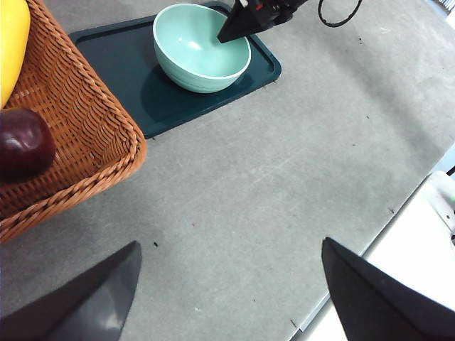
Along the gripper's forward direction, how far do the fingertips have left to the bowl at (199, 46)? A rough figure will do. 37 cm
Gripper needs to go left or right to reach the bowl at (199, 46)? Left
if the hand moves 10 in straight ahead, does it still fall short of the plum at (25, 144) No
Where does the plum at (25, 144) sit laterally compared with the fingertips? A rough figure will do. 16 cm to the left
